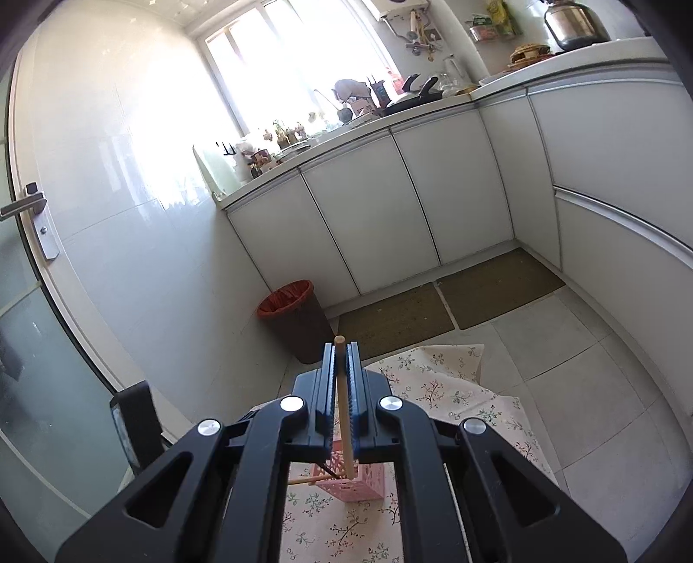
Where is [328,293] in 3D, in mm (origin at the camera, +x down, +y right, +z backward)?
(33, -67, -1281)

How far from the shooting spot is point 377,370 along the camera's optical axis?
0.541 m

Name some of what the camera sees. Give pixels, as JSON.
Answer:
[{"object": "light wooden chopstick", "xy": [345, 415]}, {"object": "handle", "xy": [26, 205]}]

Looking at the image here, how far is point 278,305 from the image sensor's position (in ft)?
3.894

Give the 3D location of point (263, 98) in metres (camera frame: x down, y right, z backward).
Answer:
(-1.249, -0.522, -1.400)

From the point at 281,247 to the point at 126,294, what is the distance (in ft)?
2.407

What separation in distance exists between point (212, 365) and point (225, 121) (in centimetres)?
147.8

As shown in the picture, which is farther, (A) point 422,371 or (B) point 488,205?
(B) point 488,205

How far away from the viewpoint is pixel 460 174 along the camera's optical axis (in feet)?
3.159

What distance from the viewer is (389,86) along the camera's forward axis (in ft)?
4.107

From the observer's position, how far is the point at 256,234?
1.155m

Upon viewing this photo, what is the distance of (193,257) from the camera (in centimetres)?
84.8

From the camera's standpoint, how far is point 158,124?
2.502 feet

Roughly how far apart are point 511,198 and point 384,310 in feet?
2.536

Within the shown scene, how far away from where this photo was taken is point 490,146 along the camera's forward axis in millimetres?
882

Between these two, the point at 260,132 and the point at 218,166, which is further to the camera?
the point at 260,132

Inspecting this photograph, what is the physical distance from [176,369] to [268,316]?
0.436m
